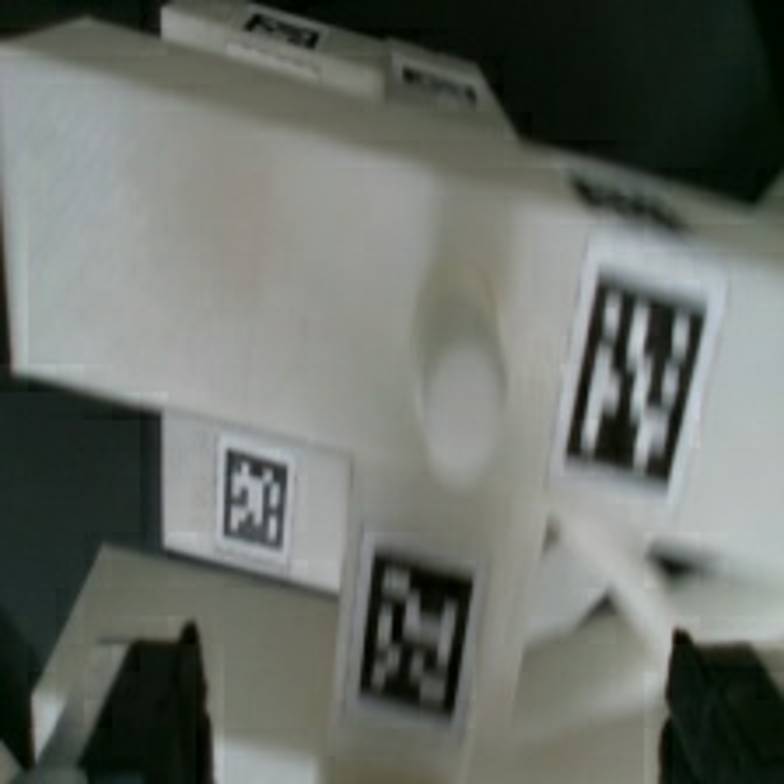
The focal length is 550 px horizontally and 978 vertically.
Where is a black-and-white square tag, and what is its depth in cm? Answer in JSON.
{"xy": [253, 484], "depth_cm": 18.1}
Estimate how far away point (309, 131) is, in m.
0.088
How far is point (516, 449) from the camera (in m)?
0.099
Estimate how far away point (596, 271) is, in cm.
9.2
